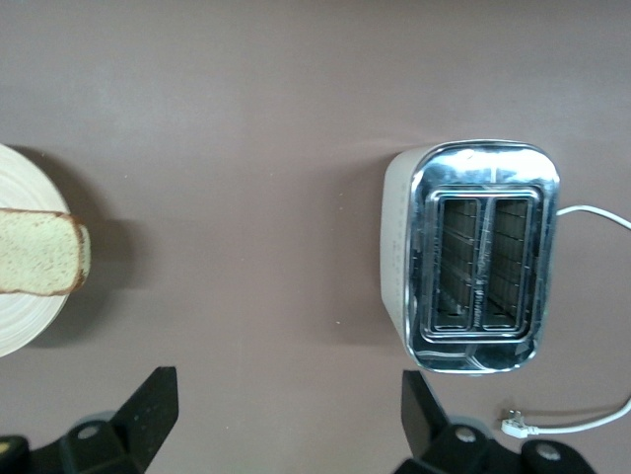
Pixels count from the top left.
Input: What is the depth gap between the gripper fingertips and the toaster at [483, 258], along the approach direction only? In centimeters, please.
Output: 23.5 cm
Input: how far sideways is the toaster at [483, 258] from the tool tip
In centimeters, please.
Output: 18.6 cm right
